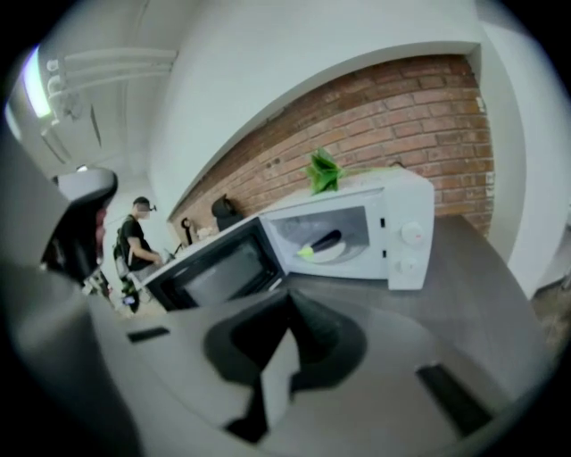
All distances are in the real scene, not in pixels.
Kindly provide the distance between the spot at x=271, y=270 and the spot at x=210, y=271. Around 20.0 centimetres.
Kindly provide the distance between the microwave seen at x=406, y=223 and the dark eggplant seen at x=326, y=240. Around 26.0 centimetres.
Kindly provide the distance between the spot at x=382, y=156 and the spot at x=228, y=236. Around 63.4 centimetres.
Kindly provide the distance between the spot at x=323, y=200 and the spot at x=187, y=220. Around 238.9 centimetres.
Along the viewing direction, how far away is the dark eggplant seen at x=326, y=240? Around 43.2 centimetres.
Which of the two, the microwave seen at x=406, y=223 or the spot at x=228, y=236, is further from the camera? The spot at x=228, y=236.
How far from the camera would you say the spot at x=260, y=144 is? Around 71.4 centimetres.
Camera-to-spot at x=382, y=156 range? Around 44.8 centimetres.
